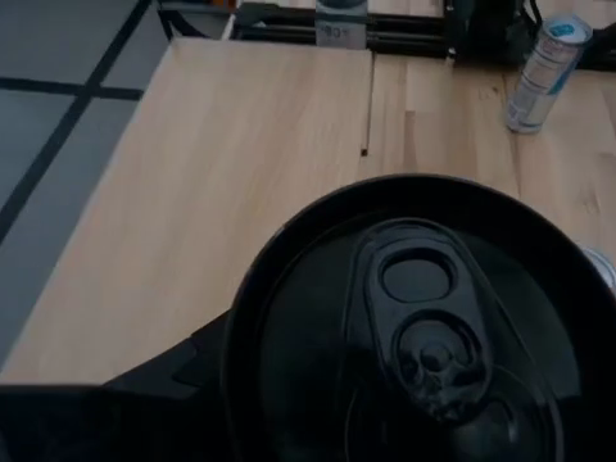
The surface at (x=4, y=306) lies at roughly 54.9 inches from the camera.
The surface at (x=530, y=150) lies at roughly 19.9 inches from the camera.
The surface at (x=119, y=176) lies at roughly 13.1 inches from the camera.
The surface at (x=594, y=179) lies at roughly 18.8 inches from the camera.
The surface at (x=55, y=82) lies at roughly 78.0 inches from the camera.
